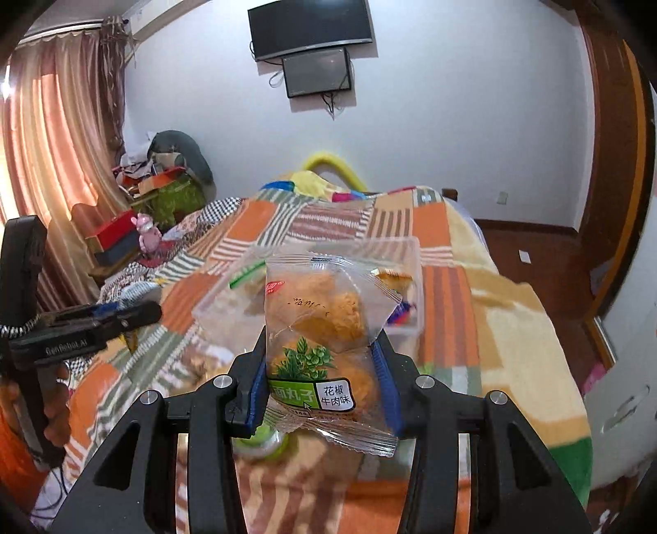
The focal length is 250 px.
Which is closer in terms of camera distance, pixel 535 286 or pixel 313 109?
pixel 535 286

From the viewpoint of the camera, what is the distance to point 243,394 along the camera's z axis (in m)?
0.073

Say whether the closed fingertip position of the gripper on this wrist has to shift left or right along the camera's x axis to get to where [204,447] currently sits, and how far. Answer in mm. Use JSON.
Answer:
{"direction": "left", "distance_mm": 31}

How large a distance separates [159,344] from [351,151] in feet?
4.837

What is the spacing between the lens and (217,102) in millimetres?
1348

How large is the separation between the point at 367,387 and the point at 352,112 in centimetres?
157.6

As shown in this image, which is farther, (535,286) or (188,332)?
(535,286)

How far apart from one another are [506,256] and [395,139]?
38.50 inches

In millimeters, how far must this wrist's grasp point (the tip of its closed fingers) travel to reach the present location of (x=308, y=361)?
40

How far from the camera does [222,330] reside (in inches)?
10.68

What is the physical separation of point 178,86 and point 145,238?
49.92 inches

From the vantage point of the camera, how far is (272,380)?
9.1 cm

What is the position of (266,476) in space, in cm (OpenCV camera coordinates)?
(-4.4, 16.3, 15.3)

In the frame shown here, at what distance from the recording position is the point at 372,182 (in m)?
1.543

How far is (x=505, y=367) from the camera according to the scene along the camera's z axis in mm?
192

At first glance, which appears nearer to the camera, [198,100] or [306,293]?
[306,293]

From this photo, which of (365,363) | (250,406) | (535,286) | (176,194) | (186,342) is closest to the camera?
(250,406)

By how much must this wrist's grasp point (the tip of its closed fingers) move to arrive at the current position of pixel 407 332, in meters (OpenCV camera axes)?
(0.068, 0.010, 0.062)

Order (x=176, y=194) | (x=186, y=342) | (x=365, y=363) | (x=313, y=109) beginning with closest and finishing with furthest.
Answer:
1. (x=365, y=363)
2. (x=186, y=342)
3. (x=313, y=109)
4. (x=176, y=194)

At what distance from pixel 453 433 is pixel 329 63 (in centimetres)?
158.9

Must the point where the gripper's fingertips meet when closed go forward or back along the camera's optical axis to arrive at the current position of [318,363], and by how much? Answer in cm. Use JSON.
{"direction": "back", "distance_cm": 4.0}

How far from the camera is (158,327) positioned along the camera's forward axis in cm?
38.2

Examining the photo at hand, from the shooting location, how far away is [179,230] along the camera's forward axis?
1146 mm

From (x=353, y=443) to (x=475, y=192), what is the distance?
177.2cm

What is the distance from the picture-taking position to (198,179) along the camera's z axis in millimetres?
1607

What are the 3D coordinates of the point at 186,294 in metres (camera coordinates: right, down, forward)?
(-0.267, 0.043, 0.456)

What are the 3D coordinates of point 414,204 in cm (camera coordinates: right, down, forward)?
(26.5, -19.4, 66.9)
